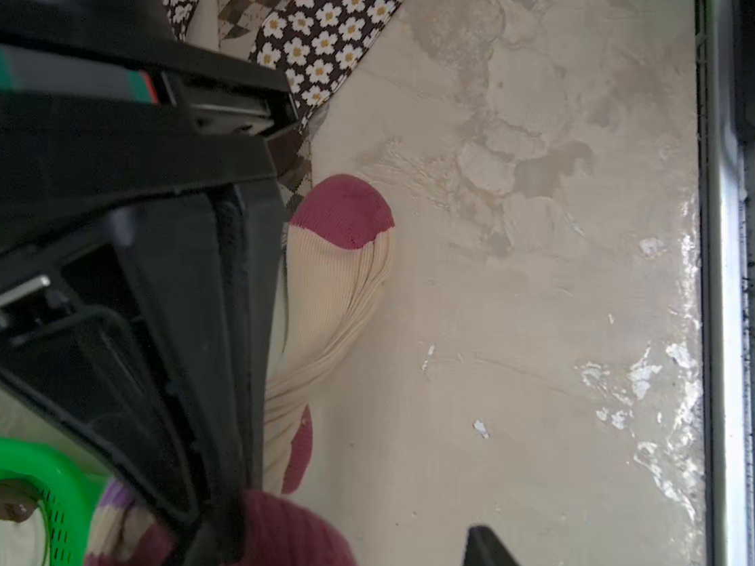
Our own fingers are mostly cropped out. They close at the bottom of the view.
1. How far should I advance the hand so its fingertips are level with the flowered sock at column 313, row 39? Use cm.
34.0 cm
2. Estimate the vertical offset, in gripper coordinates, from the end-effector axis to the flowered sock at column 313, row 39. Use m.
0.092 m up
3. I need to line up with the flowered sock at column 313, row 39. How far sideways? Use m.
0.031 m to the left
